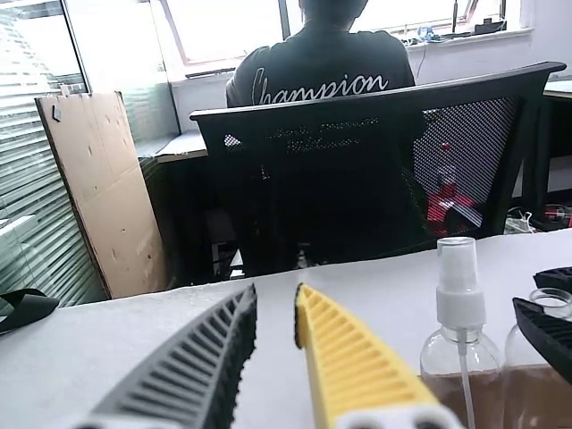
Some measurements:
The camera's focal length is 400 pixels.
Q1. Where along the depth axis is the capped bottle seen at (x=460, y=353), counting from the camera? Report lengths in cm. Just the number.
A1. 19.6

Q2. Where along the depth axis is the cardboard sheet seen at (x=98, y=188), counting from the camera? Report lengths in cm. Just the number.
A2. 100.0

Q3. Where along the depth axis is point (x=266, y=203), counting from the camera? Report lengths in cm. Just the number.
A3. 60.7

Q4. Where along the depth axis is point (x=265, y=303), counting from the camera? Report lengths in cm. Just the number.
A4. 43.8

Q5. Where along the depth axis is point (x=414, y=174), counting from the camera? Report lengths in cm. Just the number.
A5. 58.6

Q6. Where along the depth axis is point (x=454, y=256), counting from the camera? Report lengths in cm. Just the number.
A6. 18.9

